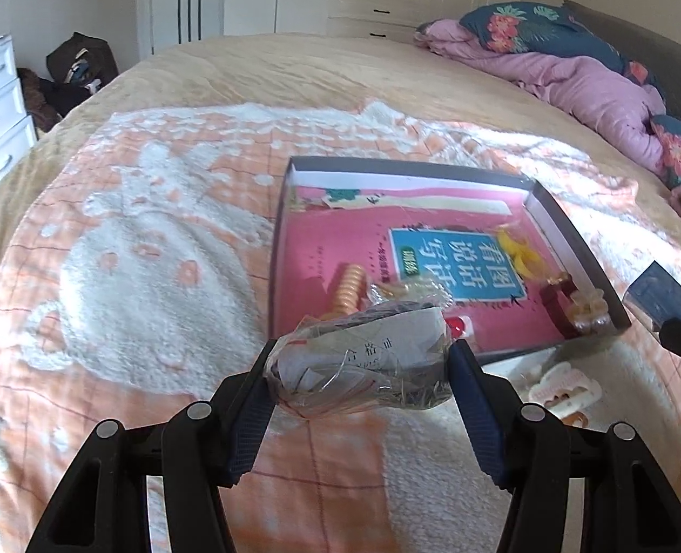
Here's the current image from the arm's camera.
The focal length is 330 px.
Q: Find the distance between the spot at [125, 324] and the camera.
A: I'd estimate 21.8 cm.
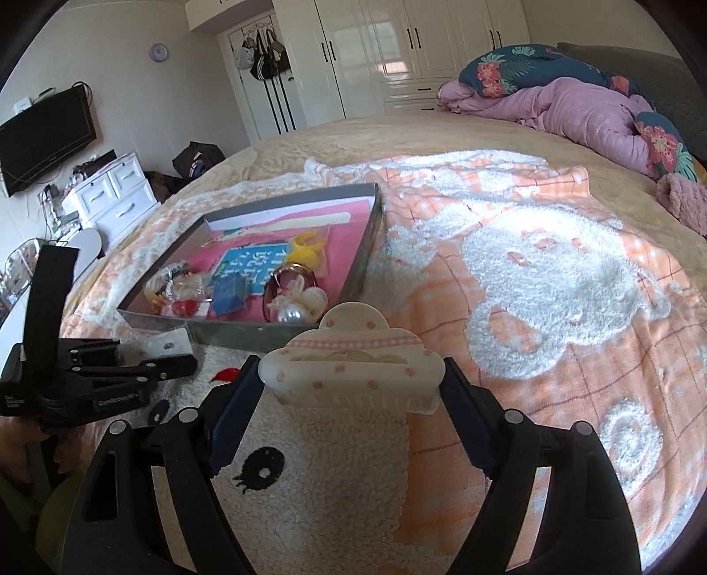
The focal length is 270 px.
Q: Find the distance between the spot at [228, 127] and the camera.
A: I'd estimate 255.7 cm.
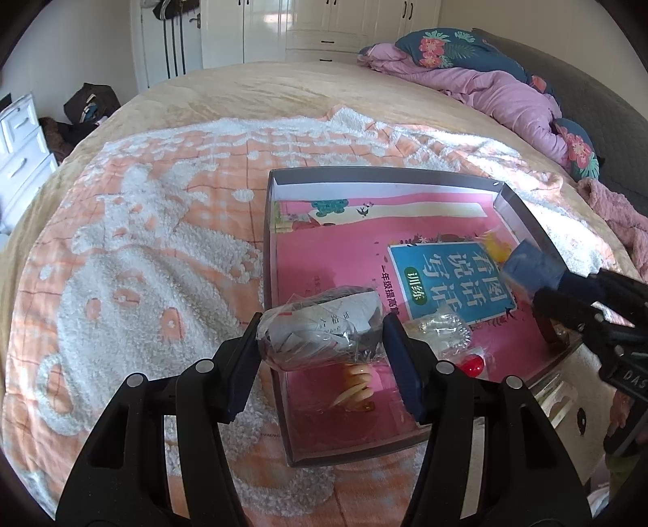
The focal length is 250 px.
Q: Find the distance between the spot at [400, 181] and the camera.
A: I'd estimate 24.9 cm.
